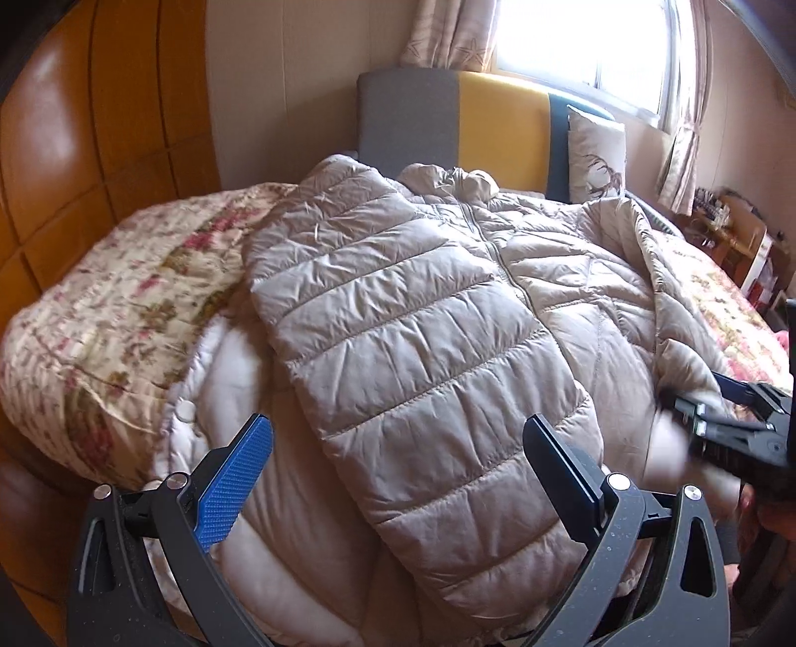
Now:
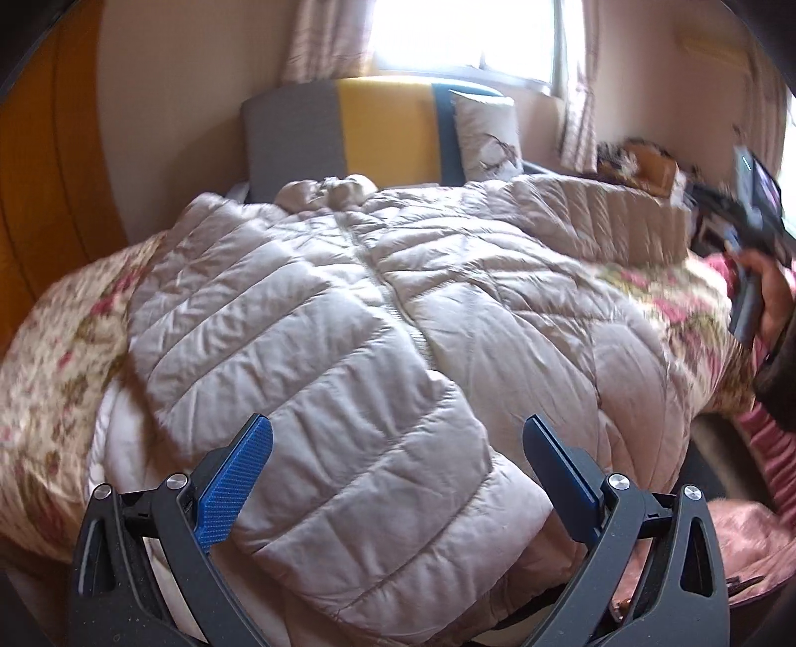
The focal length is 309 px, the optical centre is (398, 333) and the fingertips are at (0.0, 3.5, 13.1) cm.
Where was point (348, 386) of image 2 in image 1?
[508, 378]
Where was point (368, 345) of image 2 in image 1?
[528, 343]
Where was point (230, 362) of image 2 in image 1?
[388, 328]
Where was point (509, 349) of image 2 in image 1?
[627, 376]
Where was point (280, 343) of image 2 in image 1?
[448, 322]
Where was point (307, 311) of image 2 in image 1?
[472, 298]
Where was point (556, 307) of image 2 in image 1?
[663, 348]
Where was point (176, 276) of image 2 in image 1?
[312, 228]
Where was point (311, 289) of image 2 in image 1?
[475, 278]
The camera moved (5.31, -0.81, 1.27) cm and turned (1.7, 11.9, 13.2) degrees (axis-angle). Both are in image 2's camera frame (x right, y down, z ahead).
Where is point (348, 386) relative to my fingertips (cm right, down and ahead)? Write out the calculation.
In image 1: (508, 378)
Lens distortion: too large to triangulate
Depth by eye ≈ 14.5 cm
Right of the camera = (x − centre x) × depth ÷ focal length = (348 − 398) × 14.5 ÷ 309 = -2.3 cm
Down from the camera = (y − centre y) × depth ÷ focal length = (386 − 333) × 14.5 ÷ 309 = 2.5 cm
From the fingertips = (right, down, depth) − fingertips = (-2.3, 2.5, 14.5) − (0.0, 3.5, 13.1) = (-2.3, -1.0, 1.4) cm
Between the fingers? no
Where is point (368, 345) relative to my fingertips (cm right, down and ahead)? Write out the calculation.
In image 1: (528, 343)
Lens distortion: too large to triangulate
Depth by eye ≈ 15.8 cm
Right of the camera = (x − centre x) × depth ÷ focal length = (368 − 398) × 15.8 ÷ 309 = -1.5 cm
Down from the camera = (y − centre y) × depth ÷ focal length = (345 − 333) × 15.8 ÷ 309 = 0.6 cm
From the fingertips = (right, down, depth) − fingertips = (-1.5, 0.6, 15.8) − (0.0, 3.5, 13.1) = (-1.5, -2.9, 2.7) cm
Between the fingers? no
